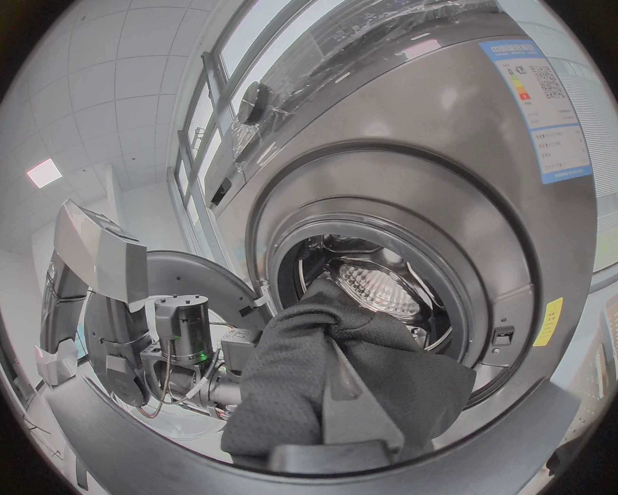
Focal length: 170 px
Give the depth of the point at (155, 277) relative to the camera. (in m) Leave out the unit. 0.244
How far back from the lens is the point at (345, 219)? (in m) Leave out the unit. 0.165
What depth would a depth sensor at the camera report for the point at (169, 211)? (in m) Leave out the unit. 2.943
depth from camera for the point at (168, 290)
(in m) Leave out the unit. 0.254
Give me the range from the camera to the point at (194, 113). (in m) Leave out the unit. 1.661
